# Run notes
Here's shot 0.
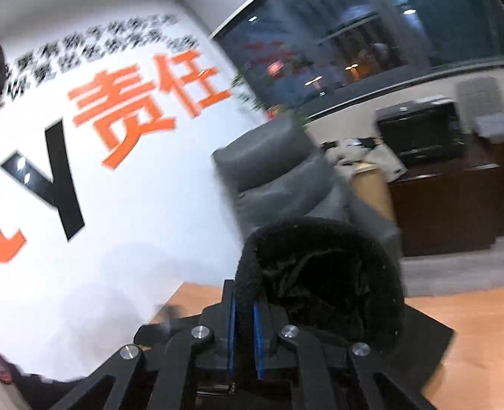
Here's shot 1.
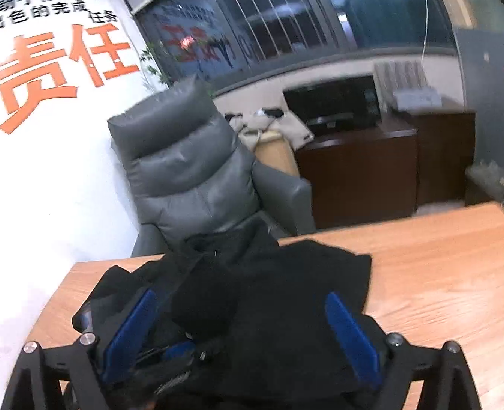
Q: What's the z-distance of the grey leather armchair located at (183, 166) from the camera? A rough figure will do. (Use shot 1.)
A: roughly 3 ft
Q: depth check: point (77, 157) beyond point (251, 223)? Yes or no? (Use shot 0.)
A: no
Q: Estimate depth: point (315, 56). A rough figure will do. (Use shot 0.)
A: roughly 5 ft
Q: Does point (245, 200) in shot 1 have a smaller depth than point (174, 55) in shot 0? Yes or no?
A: yes
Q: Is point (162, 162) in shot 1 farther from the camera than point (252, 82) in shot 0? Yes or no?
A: no
